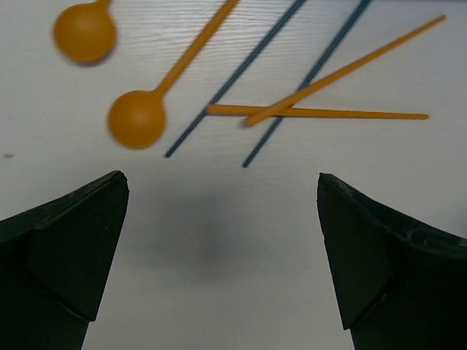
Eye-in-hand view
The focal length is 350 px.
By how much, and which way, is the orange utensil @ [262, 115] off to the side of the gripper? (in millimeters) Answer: Approximately 27 mm to the right.
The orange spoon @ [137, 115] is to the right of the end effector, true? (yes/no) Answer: No
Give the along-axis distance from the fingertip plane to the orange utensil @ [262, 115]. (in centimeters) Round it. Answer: 11 cm in the pointing direction.
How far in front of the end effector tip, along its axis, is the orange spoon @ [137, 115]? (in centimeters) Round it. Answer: I'd say 9 cm.
